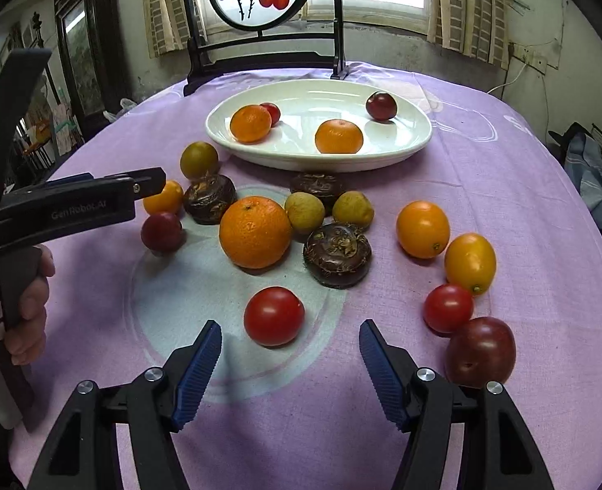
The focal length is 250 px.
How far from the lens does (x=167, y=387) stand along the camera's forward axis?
0.07 m

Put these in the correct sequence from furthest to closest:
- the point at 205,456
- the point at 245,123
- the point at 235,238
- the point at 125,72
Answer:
the point at 125,72, the point at 245,123, the point at 235,238, the point at 205,456

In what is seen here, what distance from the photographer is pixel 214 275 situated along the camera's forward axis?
0.16m

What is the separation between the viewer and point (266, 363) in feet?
0.40

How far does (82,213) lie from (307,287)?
129mm

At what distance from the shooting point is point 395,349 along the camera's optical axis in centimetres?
8.9

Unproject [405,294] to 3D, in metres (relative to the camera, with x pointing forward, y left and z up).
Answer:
(0.144, -0.064, -0.030)

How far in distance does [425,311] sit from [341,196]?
0.09 m

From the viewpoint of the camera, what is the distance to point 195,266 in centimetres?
16.5

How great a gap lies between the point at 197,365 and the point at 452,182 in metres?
0.26

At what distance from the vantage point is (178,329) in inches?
5.28

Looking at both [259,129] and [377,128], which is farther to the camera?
[377,128]

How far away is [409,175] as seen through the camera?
0.22 m

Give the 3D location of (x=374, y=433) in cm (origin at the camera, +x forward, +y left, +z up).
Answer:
(9.5, -3.7, -9.0)

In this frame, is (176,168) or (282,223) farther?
(176,168)

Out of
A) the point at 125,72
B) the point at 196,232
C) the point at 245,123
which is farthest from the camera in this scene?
the point at 125,72

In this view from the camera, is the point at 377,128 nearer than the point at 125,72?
Yes

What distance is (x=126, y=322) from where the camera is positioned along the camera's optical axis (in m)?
0.14

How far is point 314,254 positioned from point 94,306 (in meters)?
0.17

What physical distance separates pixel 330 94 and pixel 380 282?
12.12 inches

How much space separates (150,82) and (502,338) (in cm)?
179.7

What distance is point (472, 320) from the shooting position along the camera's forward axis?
0.343 ft

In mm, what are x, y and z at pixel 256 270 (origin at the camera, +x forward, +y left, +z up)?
(161, 29, -16)
